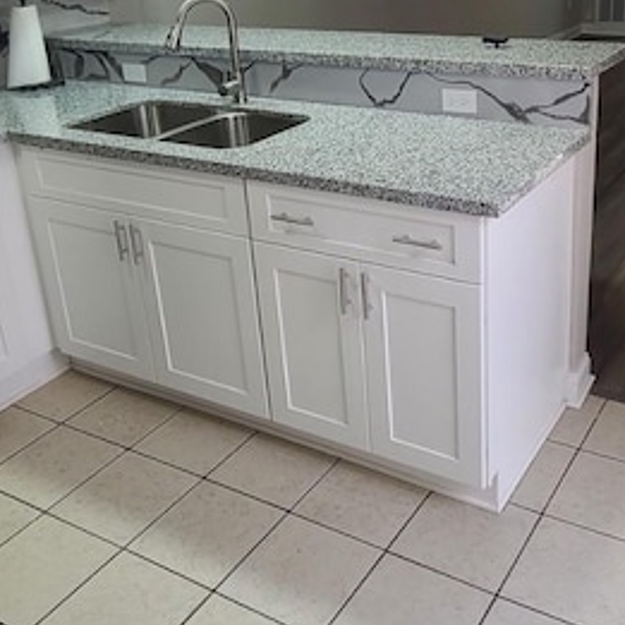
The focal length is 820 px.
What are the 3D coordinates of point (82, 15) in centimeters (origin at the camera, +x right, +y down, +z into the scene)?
(-92, -121, 332)

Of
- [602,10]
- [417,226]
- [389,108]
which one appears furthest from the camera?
[602,10]

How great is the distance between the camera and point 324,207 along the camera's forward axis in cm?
202

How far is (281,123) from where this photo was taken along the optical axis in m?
2.63

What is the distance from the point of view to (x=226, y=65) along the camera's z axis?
2.83 m

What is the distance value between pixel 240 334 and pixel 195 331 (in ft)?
0.59

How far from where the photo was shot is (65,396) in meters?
2.93

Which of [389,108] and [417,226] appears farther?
[389,108]

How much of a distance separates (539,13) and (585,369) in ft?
18.9

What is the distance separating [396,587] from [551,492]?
1.71ft

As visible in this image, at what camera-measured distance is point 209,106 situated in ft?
9.08

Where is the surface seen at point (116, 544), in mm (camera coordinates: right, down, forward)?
(-485, 572, 2295)

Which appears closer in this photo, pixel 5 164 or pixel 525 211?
pixel 525 211

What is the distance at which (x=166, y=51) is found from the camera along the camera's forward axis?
292 cm

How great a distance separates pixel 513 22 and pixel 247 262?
547 centimetres

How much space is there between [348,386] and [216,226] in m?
0.56

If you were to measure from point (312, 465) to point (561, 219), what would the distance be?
39.4 inches

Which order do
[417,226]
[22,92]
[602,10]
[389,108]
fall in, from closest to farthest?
[417,226] → [389,108] → [22,92] → [602,10]

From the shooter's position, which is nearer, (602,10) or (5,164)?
(5,164)

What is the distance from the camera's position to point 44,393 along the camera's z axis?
116 inches

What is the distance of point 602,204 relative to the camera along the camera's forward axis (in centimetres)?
396

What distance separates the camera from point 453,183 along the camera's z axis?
185cm

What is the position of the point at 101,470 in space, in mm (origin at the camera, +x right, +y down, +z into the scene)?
(-592, 434, 2568)
